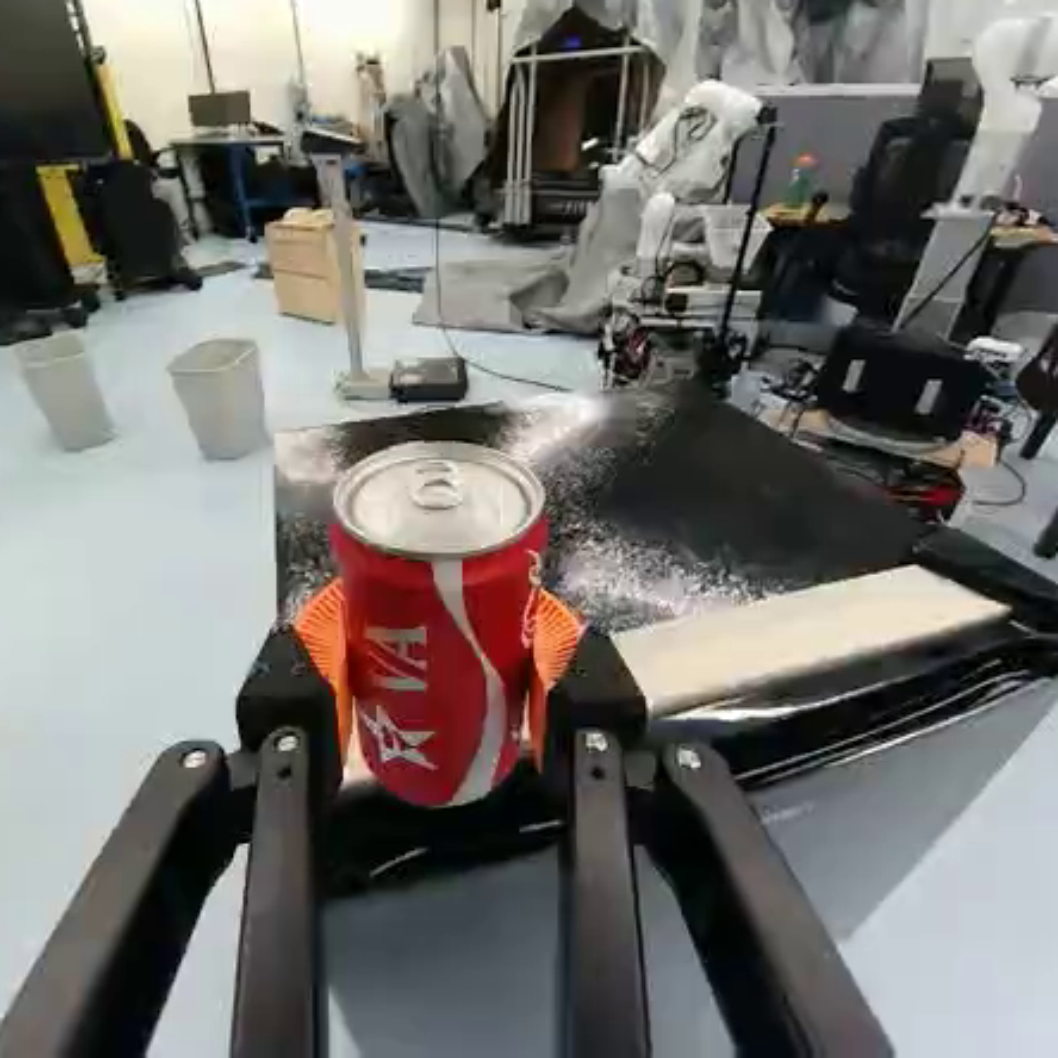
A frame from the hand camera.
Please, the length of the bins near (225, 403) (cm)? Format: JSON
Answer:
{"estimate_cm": 46.5}
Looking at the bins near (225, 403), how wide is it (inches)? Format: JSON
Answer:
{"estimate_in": 11.2}
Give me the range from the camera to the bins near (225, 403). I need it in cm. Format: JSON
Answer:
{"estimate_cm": 207.6}
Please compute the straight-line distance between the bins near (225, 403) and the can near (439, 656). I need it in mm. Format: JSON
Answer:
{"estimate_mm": 2137}
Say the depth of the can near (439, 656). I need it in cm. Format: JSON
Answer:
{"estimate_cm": 14.4}
